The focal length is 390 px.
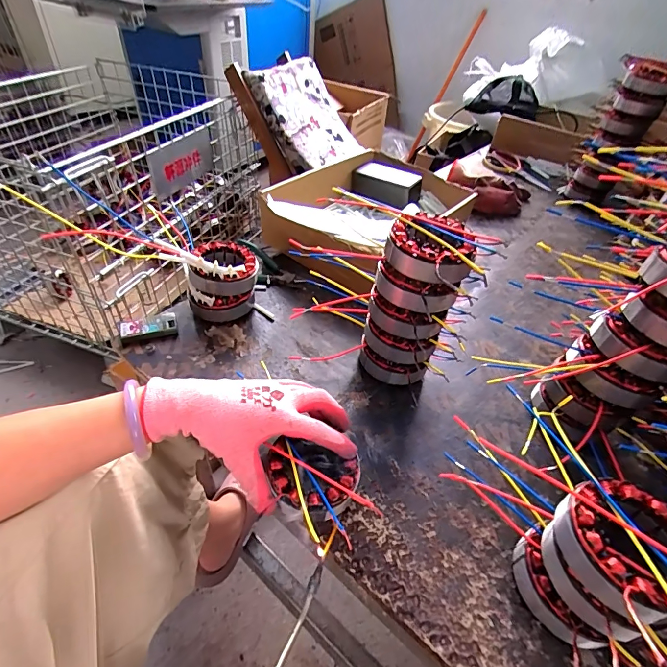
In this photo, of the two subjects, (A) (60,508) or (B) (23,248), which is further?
(B) (23,248)

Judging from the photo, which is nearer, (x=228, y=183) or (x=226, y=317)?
(x=226, y=317)

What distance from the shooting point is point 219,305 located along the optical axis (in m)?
0.509

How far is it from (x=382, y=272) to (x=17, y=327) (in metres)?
1.331

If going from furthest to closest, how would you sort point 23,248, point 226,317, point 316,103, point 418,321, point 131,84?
point 131,84
point 316,103
point 23,248
point 226,317
point 418,321

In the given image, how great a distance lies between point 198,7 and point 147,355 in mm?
1574

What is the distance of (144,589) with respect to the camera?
39.3cm

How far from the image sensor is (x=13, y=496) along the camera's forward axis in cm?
29.9

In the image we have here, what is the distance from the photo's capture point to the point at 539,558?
0.323m

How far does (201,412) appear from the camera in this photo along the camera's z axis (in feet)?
1.072

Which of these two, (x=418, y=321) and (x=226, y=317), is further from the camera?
(x=226, y=317)

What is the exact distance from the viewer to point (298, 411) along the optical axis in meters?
0.365

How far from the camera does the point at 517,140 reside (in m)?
1.076

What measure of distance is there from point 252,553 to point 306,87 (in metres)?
1.288

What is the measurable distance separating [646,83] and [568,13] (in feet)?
3.421

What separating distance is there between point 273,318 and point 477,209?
1.717 feet

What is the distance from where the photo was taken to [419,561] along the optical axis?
0.347 meters

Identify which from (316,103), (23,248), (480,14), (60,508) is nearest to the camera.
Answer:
(60,508)

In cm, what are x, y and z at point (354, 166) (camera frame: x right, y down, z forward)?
(4.0, -31.5, 74.1)

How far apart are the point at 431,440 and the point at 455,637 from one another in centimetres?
17.6

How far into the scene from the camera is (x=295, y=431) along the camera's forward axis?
348mm

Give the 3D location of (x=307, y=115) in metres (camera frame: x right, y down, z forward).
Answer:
(-0.081, -0.684, 1.235)

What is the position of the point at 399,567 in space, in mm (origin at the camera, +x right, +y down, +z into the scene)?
(58, 203, 342)
